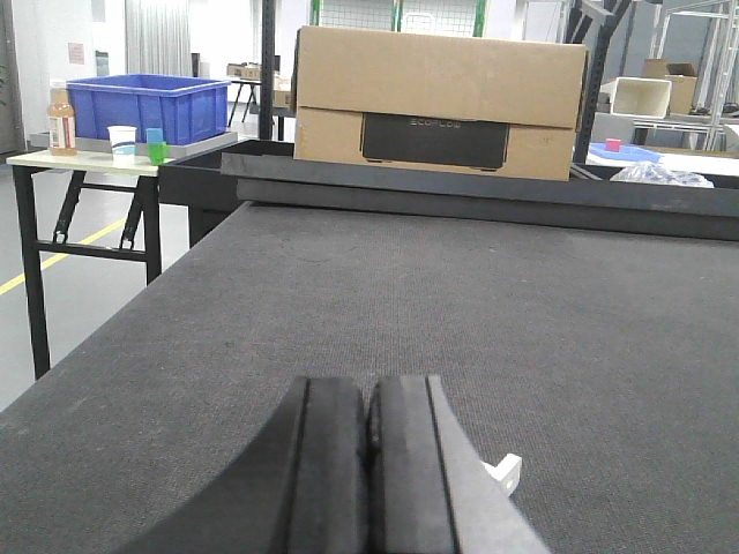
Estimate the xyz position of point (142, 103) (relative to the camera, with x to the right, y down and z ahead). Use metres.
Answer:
(-0.559, -0.391, 1.504)

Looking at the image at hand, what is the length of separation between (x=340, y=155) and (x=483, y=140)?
0.793 ft

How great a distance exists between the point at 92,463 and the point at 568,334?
419 mm

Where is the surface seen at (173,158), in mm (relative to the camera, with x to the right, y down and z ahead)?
(-479, -247, 1504)

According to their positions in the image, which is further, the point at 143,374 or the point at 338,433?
the point at 143,374

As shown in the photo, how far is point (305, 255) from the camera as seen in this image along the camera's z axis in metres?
0.738

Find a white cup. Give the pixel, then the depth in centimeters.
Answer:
(122, 139), 149.1 centimeters

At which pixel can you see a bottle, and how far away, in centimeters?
(61, 119), 154.9 centimeters

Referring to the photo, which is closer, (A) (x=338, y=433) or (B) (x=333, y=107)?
(A) (x=338, y=433)

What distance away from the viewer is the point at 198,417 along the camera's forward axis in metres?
0.390

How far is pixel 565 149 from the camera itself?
3.167 feet

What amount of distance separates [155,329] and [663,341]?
473 mm

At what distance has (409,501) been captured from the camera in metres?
0.076

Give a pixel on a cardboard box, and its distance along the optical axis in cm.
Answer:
(439, 103), 94.0 cm

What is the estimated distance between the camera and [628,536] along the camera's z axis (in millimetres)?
313

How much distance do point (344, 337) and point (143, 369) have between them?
0.560 feet

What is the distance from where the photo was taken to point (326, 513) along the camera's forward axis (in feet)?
0.243

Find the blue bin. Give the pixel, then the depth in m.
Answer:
(146, 106), 1.505 m

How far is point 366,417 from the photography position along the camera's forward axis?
0.098m

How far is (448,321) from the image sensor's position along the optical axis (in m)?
0.565

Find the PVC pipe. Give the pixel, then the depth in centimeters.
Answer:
(507, 471), 32.1 centimeters

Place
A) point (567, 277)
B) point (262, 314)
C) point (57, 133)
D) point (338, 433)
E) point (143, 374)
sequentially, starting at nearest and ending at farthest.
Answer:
1. point (338, 433)
2. point (143, 374)
3. point (262, 314)
4. point (567, 277)
5. point (57, 133)
